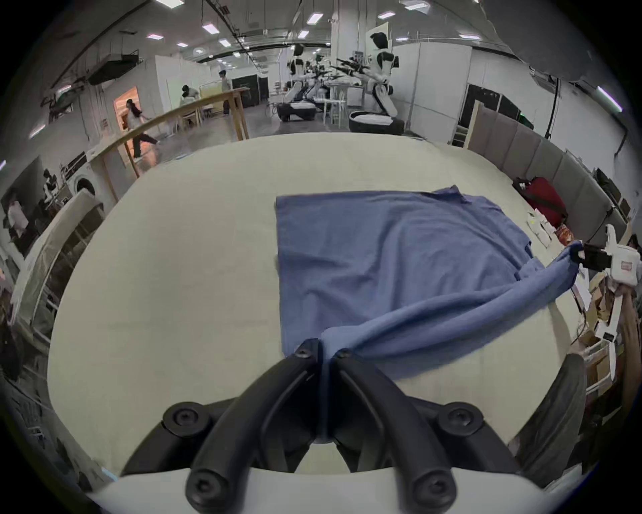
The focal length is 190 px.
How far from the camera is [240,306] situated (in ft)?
0.768

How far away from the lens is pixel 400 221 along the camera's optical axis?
34.9 centimetres

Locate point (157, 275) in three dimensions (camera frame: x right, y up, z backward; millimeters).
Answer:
(-297, -33, -262)

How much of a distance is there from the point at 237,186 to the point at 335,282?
370 millimetres

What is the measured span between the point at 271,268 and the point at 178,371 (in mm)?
197

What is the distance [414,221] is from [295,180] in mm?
297

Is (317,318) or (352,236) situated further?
(352,236)

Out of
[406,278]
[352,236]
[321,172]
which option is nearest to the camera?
[406,278]

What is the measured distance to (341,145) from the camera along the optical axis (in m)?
0.651

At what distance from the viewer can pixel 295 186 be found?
1.402 feet

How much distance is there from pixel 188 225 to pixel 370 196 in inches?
16.19

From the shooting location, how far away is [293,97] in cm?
260.1

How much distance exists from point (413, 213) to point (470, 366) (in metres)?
0.309

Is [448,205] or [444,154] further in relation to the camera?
[444,154]

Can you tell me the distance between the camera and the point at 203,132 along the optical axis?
335.4 centimetres

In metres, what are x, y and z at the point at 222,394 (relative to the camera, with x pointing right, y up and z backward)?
(-0.110, -0.154, -0.159)

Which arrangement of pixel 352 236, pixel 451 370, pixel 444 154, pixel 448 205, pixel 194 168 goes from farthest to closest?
pixel 444 154 > pixel 194 168 > pixel 448 205 > pixel 352 236 > pixel 451 370

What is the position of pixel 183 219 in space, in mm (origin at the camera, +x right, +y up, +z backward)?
(-323, 90, -364)

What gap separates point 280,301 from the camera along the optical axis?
9.46 inches

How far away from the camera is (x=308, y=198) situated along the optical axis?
390 millimetres

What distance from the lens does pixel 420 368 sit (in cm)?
16.6

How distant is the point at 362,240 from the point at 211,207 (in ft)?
1.134
